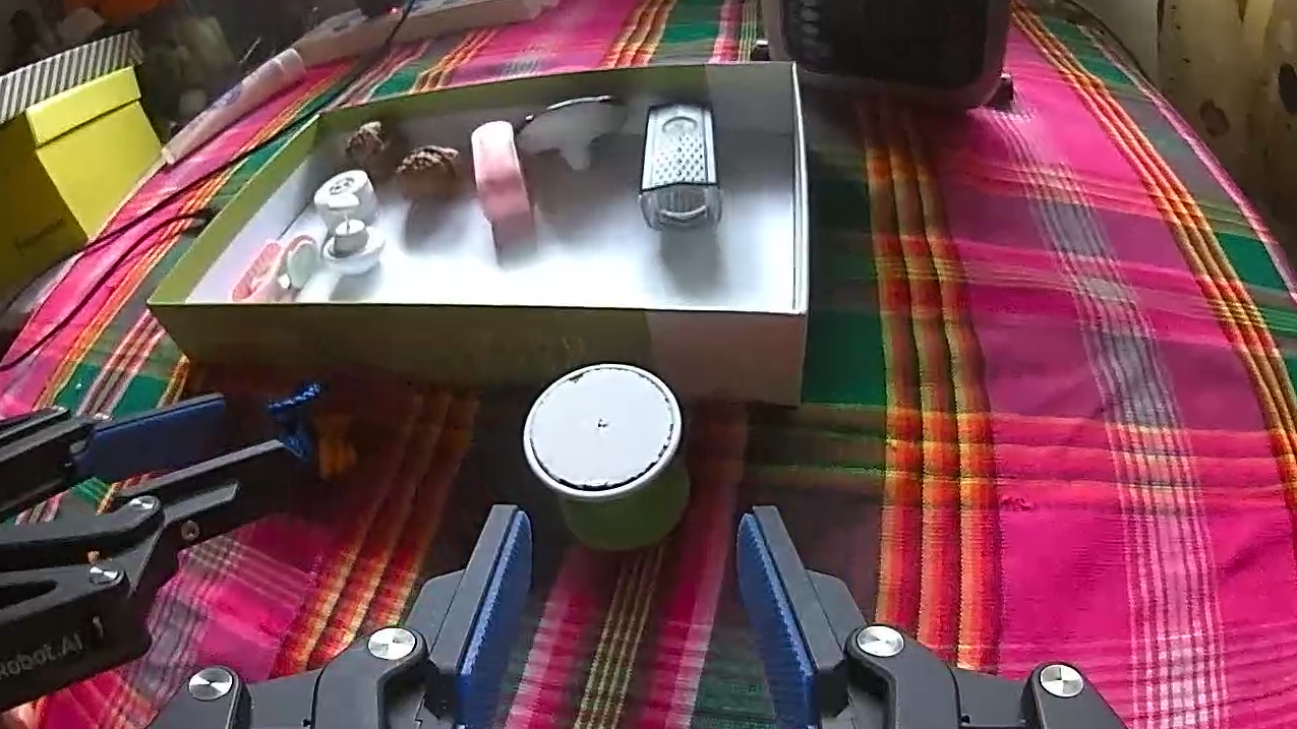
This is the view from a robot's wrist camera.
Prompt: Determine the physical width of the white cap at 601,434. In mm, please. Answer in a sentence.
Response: The white cap at 601,434 has a width of 34 millimeters.

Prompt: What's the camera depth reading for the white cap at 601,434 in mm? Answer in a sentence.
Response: The range from the camera to the white cap at 601,434 is 131 millimeters.

